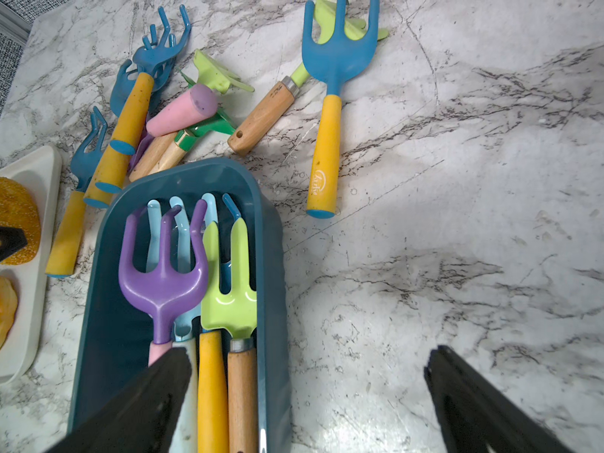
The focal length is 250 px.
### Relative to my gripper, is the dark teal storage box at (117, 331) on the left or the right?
Left.

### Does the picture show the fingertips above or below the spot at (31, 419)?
Above.

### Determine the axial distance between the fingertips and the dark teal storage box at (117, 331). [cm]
9.6 cm.

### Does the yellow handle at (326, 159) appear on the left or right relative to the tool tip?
Right.

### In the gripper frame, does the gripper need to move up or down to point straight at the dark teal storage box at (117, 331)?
Down.

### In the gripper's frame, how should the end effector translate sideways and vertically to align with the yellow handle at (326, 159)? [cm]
Right 1.4 cm, up 3.4 cm.

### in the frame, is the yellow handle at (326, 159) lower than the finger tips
No.

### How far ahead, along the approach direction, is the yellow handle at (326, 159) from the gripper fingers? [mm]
153 mm.

